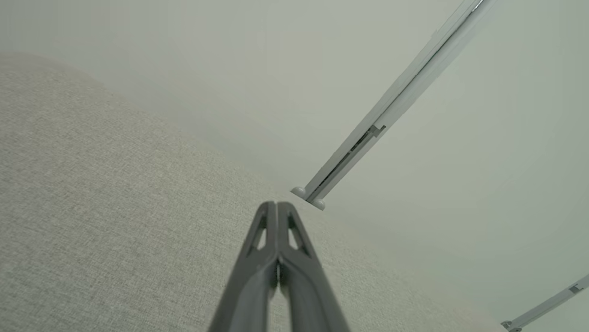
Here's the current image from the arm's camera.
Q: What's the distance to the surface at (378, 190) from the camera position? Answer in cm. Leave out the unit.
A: 84
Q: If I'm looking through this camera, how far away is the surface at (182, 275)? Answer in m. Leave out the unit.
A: 0.21
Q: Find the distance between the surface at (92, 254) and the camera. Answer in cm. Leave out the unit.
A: 18
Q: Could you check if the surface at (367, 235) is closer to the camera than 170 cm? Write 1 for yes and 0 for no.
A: 1
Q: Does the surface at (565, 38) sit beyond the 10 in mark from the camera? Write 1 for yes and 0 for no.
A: 1
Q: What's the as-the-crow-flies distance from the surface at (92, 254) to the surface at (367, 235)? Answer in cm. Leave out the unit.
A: 83
